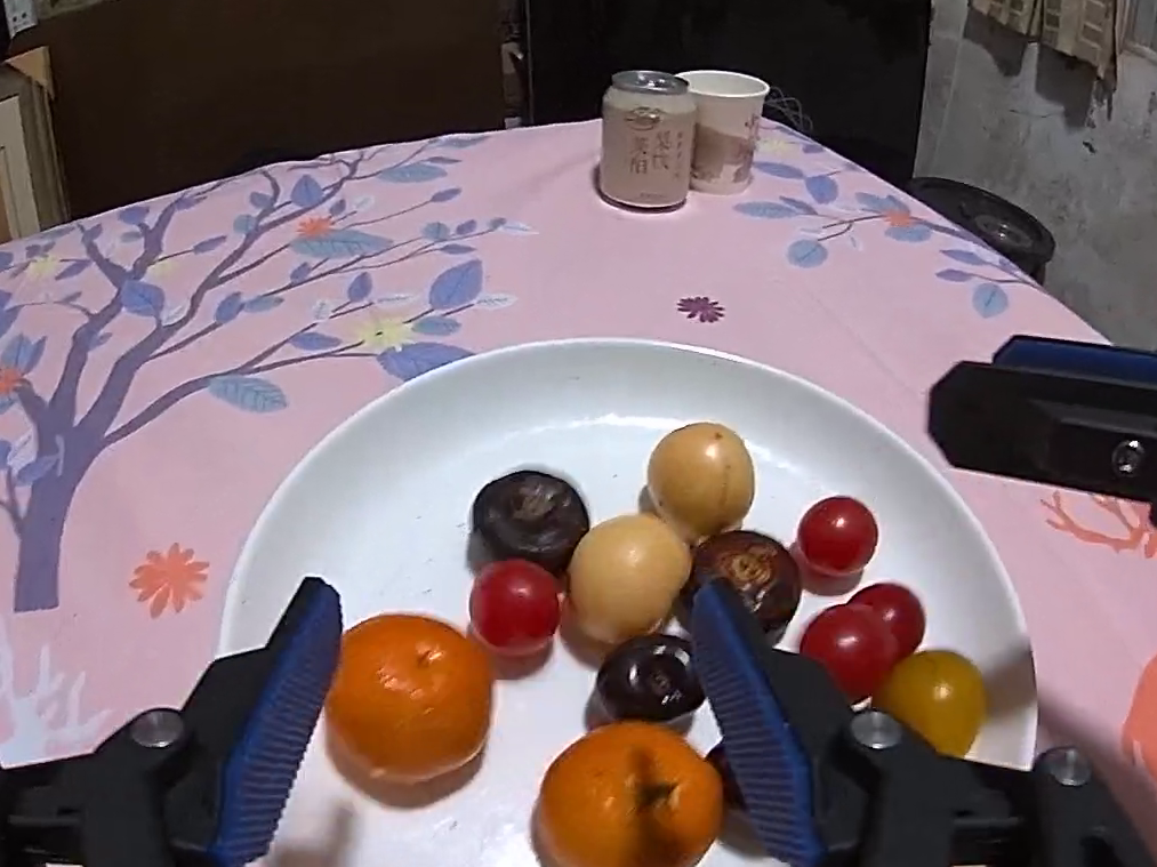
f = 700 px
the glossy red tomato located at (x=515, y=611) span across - 1.0 inches
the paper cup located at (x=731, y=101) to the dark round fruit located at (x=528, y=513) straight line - 14.5 inches
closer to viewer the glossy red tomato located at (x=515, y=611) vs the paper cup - The glossy red tomato
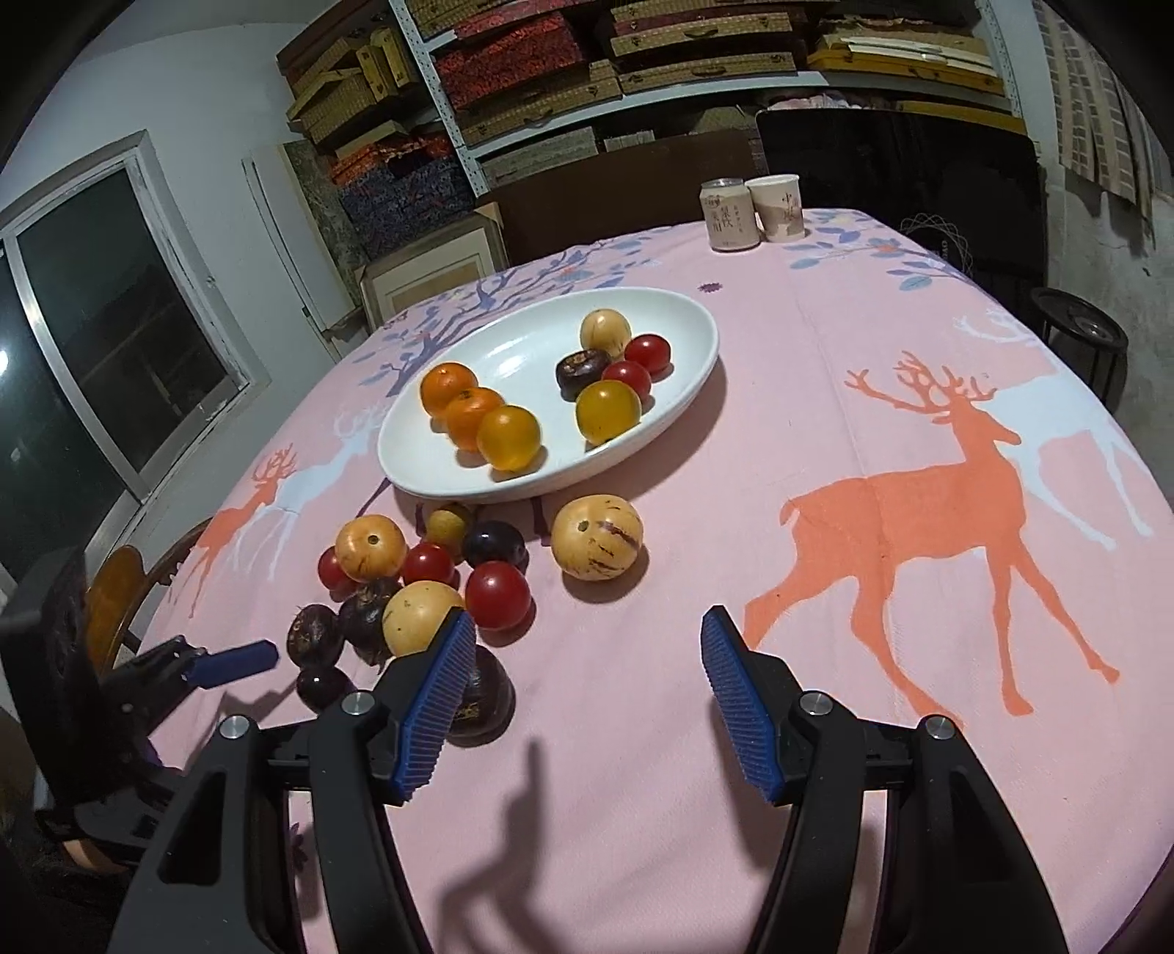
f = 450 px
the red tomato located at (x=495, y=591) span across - 1.2 inches
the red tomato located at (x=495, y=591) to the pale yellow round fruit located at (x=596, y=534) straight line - 2.0 inches
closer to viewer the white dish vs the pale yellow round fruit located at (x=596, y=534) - The pale yellow round fruit
